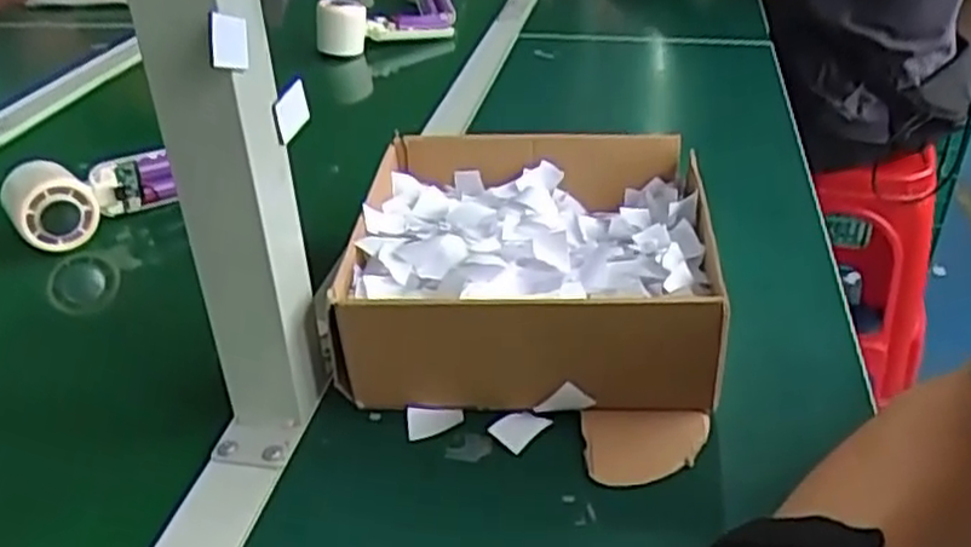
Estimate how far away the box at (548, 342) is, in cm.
52.6
